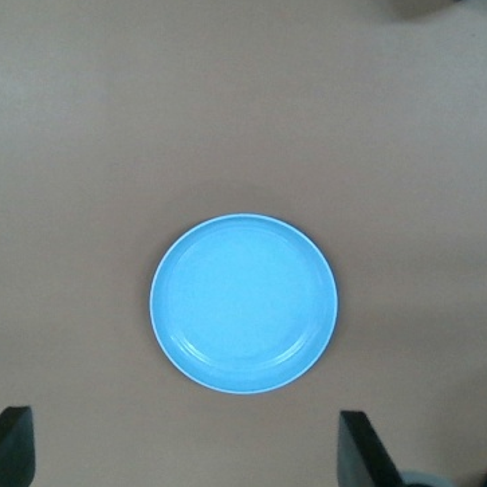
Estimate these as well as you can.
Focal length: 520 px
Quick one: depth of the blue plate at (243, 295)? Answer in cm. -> 56.5 cm from the camera.
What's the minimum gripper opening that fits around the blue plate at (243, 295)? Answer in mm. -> Something like 199 mm.
